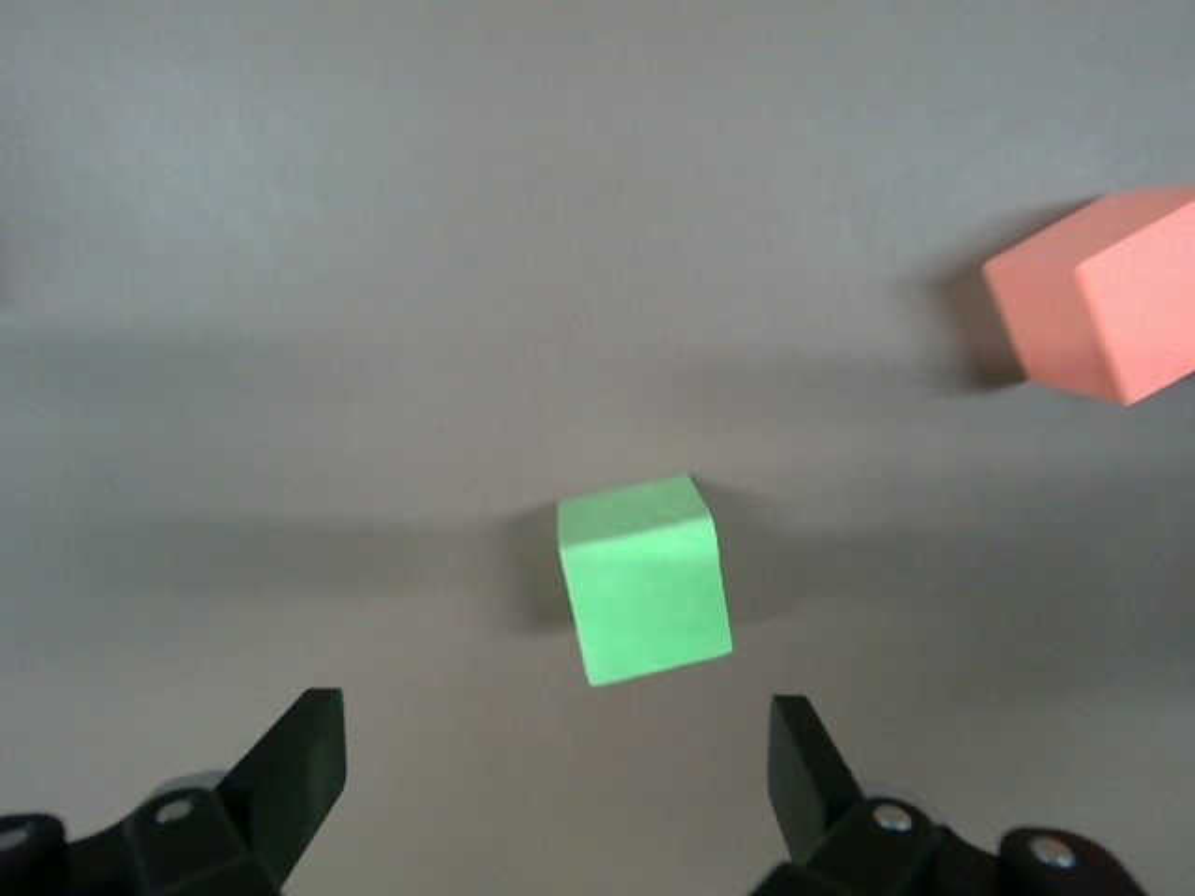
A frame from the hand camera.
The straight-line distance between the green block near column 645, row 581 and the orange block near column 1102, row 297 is eight inches.
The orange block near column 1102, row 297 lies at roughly ten inches from the camera.
